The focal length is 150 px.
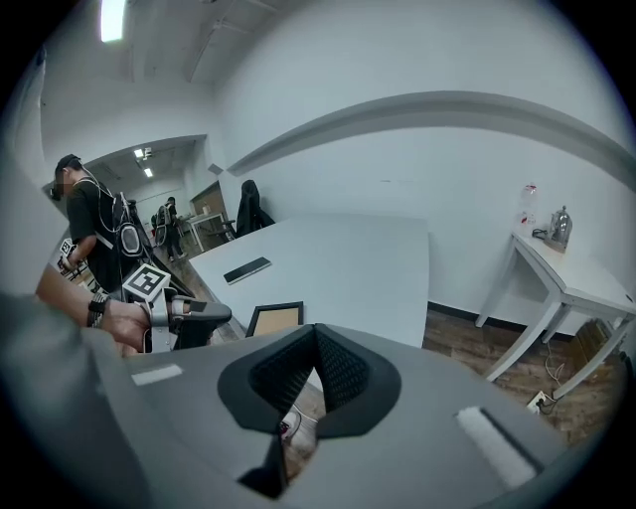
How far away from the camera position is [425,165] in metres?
0.674

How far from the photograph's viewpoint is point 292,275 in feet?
1.404

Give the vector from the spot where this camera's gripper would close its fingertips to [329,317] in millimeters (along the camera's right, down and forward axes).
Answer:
(26, 72, 173)

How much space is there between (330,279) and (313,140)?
1.161 m

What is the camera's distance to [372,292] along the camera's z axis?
326 mm

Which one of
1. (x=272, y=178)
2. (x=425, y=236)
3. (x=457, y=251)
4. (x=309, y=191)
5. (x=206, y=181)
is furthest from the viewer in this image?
(x=206, y=181)

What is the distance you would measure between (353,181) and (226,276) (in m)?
0.975

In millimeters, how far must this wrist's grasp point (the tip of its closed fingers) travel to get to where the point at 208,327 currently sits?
218

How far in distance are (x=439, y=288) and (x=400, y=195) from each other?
72.1cm

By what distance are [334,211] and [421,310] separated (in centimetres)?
106.4

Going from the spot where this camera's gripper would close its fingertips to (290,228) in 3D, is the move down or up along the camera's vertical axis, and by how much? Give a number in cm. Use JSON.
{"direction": "up", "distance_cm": 20.9}

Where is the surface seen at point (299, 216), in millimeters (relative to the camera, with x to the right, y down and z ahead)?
(-166, -306, 1202)

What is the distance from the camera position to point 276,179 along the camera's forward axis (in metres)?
1.471

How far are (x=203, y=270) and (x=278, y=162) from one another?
1.296 m

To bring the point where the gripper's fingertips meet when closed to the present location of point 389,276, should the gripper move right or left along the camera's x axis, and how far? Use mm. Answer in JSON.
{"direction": "right", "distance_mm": 187}

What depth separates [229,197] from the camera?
6.770 ft

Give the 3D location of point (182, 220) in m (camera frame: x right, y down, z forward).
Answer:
(-4.445, -1.079, 3.790)

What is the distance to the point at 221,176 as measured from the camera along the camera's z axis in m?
1.976

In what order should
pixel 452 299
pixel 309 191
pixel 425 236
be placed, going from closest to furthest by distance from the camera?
pixel 425 236, pixel 452 299, pixel 309 191

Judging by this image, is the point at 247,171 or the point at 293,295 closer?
the point at 293,295

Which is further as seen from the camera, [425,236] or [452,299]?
[452,299]

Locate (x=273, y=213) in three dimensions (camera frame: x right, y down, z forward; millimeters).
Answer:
(-559, -490, 1746)

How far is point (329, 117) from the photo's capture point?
795 millimetres

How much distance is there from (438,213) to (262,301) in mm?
997

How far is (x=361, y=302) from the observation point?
304mm

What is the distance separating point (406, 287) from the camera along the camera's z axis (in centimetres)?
31.8

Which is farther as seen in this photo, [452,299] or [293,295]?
[452,299]
